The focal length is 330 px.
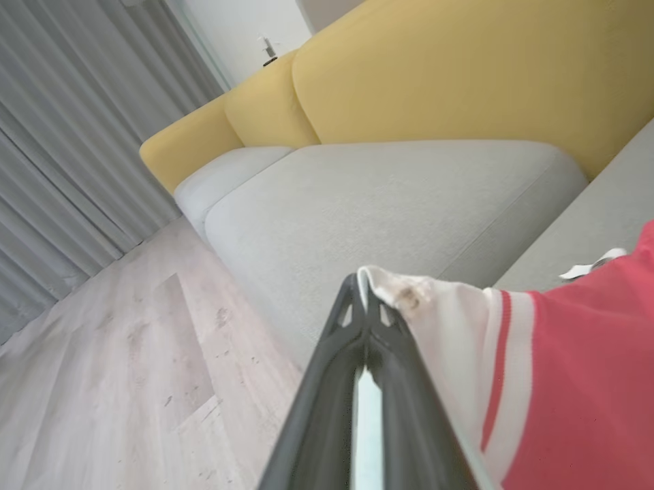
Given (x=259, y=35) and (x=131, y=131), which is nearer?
(x=259, y=35)

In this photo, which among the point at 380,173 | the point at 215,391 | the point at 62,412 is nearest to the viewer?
the point at 380,173

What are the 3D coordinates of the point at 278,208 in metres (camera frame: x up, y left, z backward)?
(0.091, 0.120, -0.861)

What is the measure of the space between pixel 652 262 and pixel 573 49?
1.387ft

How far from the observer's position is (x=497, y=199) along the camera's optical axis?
482 millimetres

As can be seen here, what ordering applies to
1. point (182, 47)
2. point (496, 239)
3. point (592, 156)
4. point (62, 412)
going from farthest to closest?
1. point (182, 47)
2. point (62, 412)
3. point (592, 156)
4. point (496, 239)

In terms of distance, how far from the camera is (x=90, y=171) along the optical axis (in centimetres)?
286.0

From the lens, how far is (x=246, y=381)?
0.962 meters

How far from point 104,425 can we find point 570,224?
1.443 metres

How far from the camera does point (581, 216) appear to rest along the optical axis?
35.1 cm

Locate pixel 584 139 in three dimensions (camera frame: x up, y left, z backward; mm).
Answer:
(189, -453, -541)

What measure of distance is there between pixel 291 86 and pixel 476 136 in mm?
888

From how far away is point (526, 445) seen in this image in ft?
0.569

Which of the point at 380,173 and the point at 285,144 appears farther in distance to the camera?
the point at 285,144

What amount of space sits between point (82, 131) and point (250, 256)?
2.807 meters

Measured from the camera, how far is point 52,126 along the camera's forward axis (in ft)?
8.835

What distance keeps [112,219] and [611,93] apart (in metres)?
3.369

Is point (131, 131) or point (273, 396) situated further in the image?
point (131, 131)

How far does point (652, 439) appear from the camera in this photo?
14.9 centimetres

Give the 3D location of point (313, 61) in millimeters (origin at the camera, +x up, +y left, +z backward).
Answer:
(614, 42, -1145)

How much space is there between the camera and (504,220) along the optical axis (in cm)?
46.5

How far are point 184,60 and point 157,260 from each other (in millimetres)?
1784

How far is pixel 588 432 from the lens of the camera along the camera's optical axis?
0.540ft
